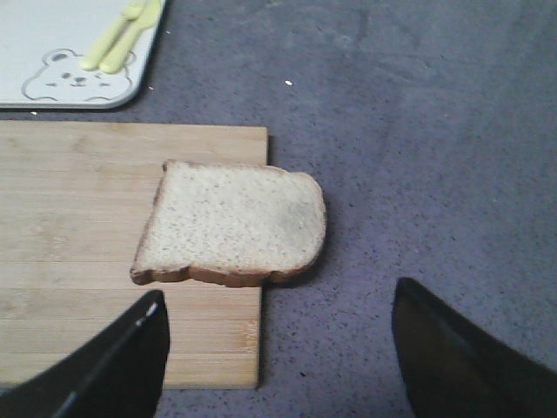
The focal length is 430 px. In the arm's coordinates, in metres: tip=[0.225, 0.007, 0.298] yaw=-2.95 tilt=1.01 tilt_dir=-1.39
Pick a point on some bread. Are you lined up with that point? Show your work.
Bread: at (235, 225)
Where the gripper would land if lowered vertically: below the image
Offset right in the image ≈ -0.036 m
Offset up in the image ≈ 0.137 m
Image right, in the arm's axes = (cos(yaw), sin(yaw)) = (cos(-2.95), sin(-2.95)) = (-0.982, -0.190)
Image up, in the arm's axes = (-sin(yaw), cos(yaw)) = (0.190, -0.982)
Move = offset right × image right + offset up × image up = -0.036 × (-0.982, -0.190) + 0.137 × (0.190, -0.982) = (0.061, -0.128) m
Target = tip + move = (0.225, 0.007) + (0.061, -0.128) = (0.286, -0.121) m
Length of the move = √(0.061² + (-0.128)²) = 0.142 m
Lined up (within 0.02 m)? 0.142 ≥ 0.02, so no
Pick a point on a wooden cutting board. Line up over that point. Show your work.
Wooden cutting board: at (78, 180)
Where the gripper would land if lowered vertically: below the image
Offset right in the image ≈ -0.174 m
Offset up in the image ≈ 0.195 m
Image right, in the arm's axes = (cos(yaw), sin(yaw)) = (cos(-2.95), sin(-2.95)) = (-0.982, -0.190)
Image up, in the arm's axes = (-sin(yaw), cos(yaw)) = (0.190, -0.982)
Move = offset right × image right + offset up × image up = -0.174 × (-0.982, -0.190) + 0.195 × (0.190, -0.982) = (0.208, -0.158) m
Target = tip + move = (0.225, 0.007) + (0.208, -0.158) = (0.433, -0.151) m
Length of the move = √(0.208² + (-0.158)²) = 0.261 m
Already lined up (within 0.02 m)? 0.261 ≥ 0.02, so no
